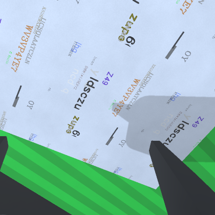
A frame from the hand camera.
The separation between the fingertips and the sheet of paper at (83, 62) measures 8.8 cm.
